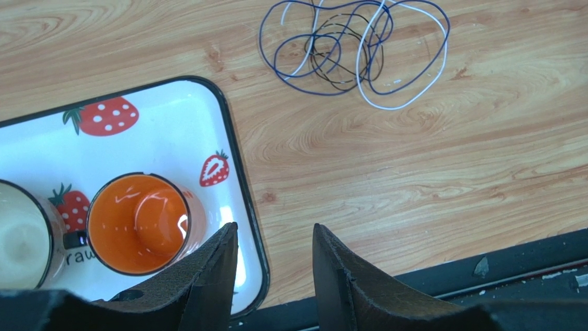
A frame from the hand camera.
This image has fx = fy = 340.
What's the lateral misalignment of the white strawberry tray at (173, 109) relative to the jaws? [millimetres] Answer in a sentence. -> For the fingers to line up with the white strawberry tray at (173, 109), the hand should shift 116 millimetres left.
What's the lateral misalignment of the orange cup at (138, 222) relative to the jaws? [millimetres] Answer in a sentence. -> For the fingers to line up with the orange cup at (138, 222), the hand should shift 148 millimetres left.
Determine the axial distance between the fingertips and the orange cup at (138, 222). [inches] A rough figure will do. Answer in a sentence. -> The orange cup at (138, 222) lies ahead of the gripper tips, along the gripper axis, by 5 inches.
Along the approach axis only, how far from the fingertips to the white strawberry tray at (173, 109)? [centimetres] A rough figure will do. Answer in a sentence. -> Along the gripper's pointing direction, the white strawberry tray at (173, 109) lies ahead of the fingertips by 23 centimetres.
